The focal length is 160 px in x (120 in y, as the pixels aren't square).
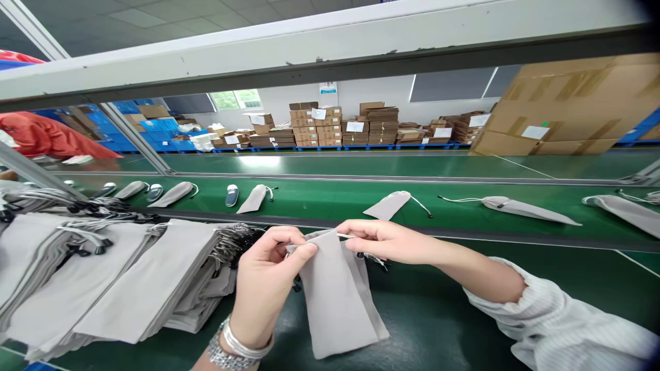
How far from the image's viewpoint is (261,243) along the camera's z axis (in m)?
0.188

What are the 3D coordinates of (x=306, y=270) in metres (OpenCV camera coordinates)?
(-0.025, 0.140, 0.205)

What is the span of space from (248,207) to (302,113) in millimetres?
3098

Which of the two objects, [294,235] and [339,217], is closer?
[294,235]

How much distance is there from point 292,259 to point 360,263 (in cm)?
19.4

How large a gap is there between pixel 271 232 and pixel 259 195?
0.453 m

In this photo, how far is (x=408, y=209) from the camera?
51.3cm

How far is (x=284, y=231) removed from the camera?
19.7cm

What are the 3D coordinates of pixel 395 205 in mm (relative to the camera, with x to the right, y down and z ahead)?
(208, 75, 488)

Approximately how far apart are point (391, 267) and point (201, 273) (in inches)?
14.15

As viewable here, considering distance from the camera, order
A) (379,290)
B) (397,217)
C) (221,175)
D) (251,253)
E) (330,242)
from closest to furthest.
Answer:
(251,253)
(330,242)
(379,290)
(397,217)
(221,175)

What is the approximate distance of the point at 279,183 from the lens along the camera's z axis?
746 mm

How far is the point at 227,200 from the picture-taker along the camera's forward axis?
60.5cm

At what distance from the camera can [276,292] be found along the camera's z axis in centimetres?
15.8

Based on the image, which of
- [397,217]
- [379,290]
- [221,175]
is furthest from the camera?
[221,175]

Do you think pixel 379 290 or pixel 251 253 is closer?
pixel 251 253

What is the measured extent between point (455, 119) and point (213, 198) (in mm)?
4710

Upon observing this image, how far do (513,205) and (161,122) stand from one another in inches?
237.45

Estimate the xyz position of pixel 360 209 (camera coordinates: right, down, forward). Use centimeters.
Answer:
(11.2, 10.1, 54.2)

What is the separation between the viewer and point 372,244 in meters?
0.202

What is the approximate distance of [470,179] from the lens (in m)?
0.645

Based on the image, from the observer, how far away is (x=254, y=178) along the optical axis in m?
0.827
